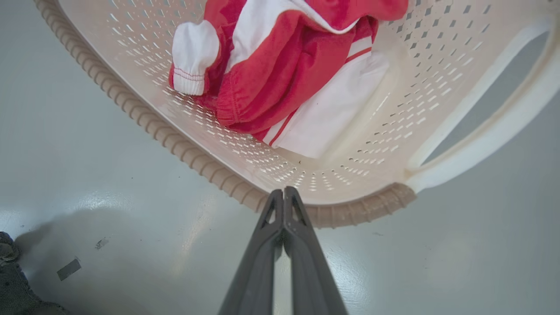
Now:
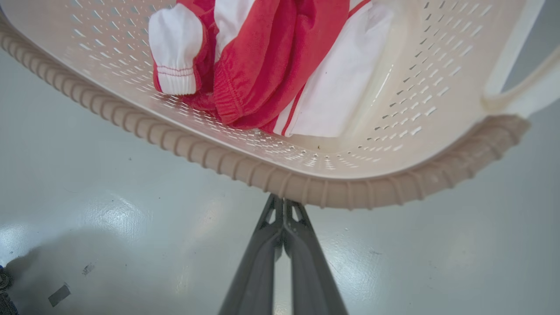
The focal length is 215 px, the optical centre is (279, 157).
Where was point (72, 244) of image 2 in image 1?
[86, 220]
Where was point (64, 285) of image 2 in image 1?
[75, 259]
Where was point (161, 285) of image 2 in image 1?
[173, 261]
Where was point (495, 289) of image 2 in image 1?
[479, 274]
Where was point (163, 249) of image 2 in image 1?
[177, 227]
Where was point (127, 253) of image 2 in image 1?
[142, 230]
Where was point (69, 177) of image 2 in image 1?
[89, 156]
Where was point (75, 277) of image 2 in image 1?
[87, 252]
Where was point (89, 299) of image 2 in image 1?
[99, 274]
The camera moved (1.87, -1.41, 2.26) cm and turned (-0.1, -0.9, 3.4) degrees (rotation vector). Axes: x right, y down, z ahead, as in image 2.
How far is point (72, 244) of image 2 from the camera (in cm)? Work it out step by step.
In image 1: (86, 220)
Lens distortion: too large to triangulate
Depth: about 29.3 cm
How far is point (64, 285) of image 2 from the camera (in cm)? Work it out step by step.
In image 1: (75, 259)
Lens distortion: too large to triangulate
Depth: about 30.0 cm
